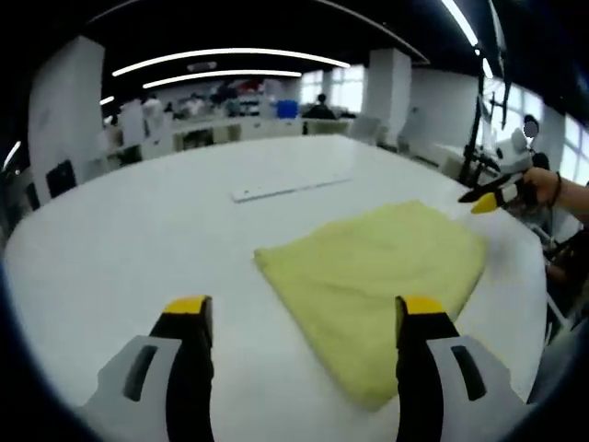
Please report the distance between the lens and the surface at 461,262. 0.219 meters
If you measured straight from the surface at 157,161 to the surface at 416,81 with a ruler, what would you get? 5.308 meters
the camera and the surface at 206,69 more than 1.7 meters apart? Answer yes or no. yes
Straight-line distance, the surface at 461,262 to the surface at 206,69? 6.671 meters
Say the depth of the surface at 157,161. 0.624 meters
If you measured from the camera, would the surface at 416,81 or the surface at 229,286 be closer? the surface at 229,286
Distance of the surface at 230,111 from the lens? 4.762 meters
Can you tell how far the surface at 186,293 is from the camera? 0.174 meters
